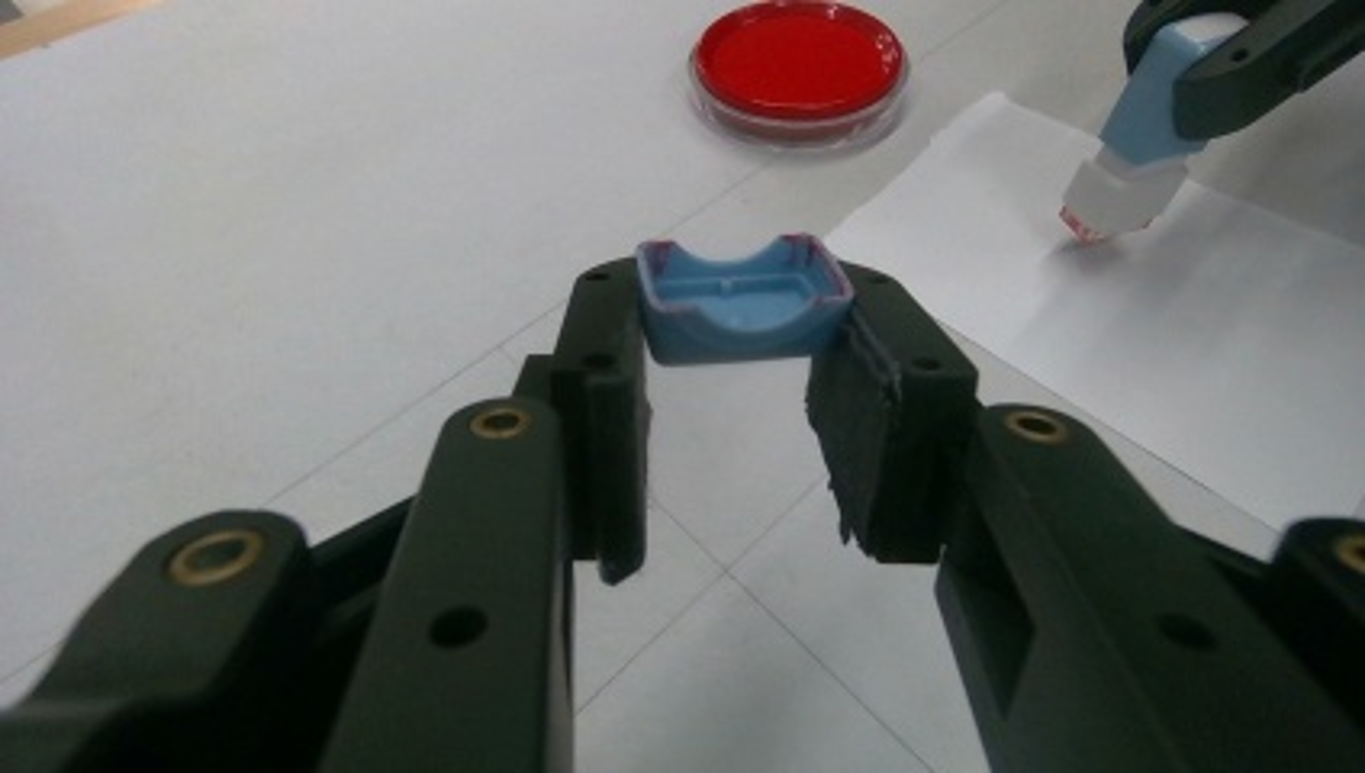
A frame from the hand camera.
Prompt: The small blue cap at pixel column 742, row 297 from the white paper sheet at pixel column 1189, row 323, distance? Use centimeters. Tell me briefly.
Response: Estimated: 15.7 centimeters.

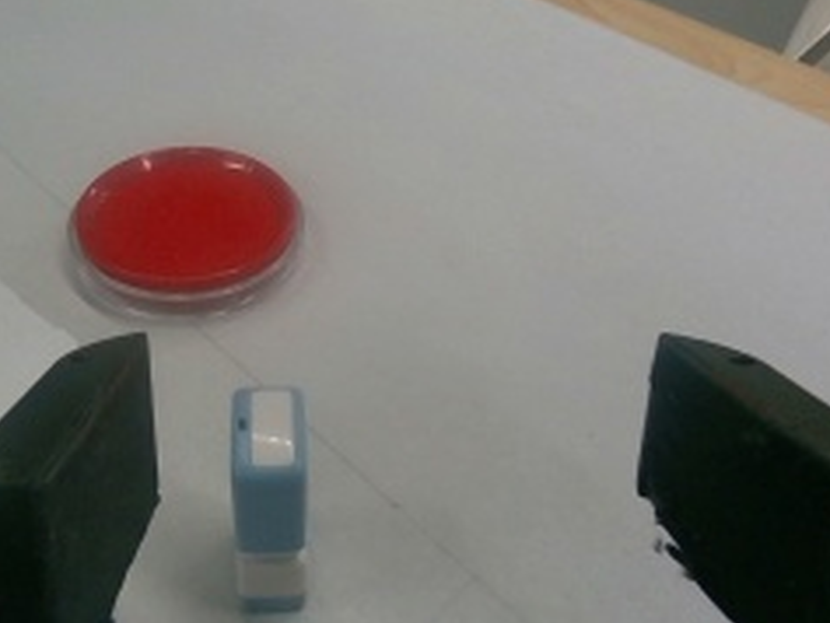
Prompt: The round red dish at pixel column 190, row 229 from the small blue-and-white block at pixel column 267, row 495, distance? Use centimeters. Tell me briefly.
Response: Estimated: 13.7 centimeters.

